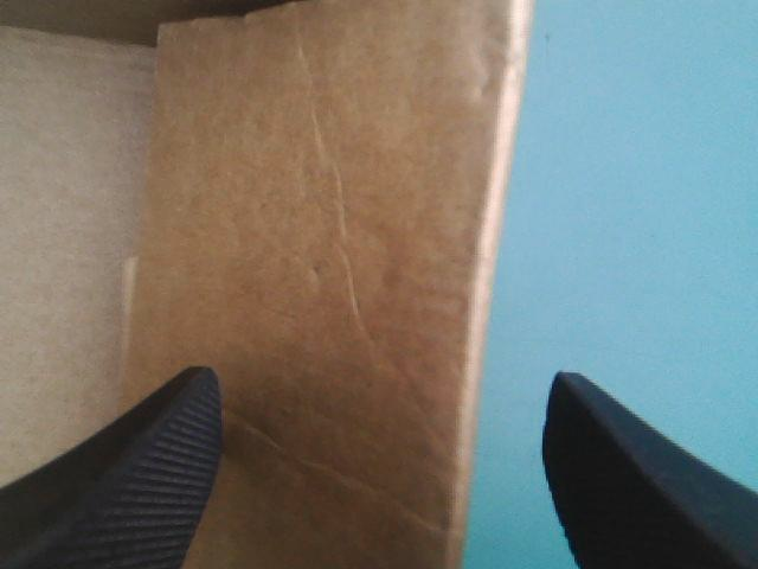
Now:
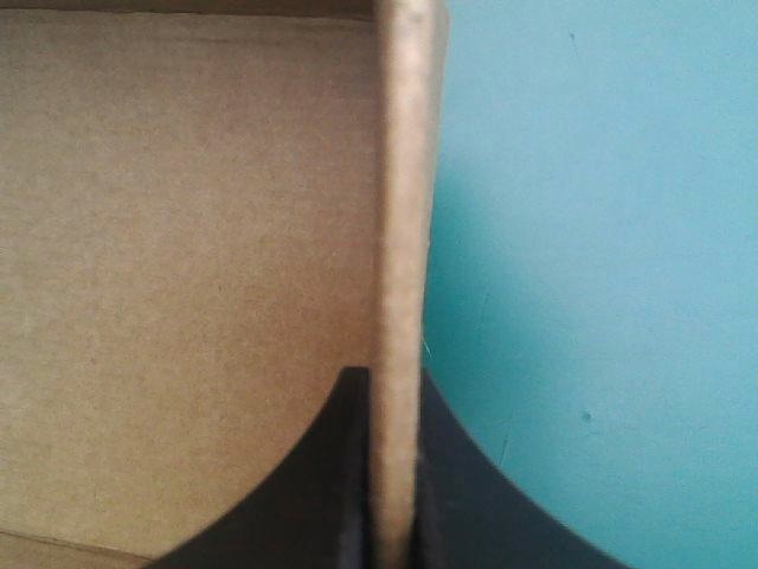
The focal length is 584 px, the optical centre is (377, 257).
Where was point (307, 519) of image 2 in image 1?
on the gripper
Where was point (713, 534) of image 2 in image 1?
out of view
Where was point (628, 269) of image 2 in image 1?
[537, 350]
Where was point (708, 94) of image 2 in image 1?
[675, 159]
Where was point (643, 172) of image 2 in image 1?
[583, 234]
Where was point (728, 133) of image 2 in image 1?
[684, 212]
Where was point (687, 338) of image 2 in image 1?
hidden
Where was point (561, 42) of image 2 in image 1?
[531, 36]
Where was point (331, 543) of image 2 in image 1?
on the gripper
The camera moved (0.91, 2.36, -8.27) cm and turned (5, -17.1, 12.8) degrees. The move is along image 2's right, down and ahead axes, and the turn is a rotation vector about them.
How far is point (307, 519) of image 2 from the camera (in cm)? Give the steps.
Match in image 1: it moves with the camera, so can't triangulate
Depth ~ 6.8 cm
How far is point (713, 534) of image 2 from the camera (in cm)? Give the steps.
Match in image 1: out of view, so can't triangulate
Depth ~ 24.2 cm
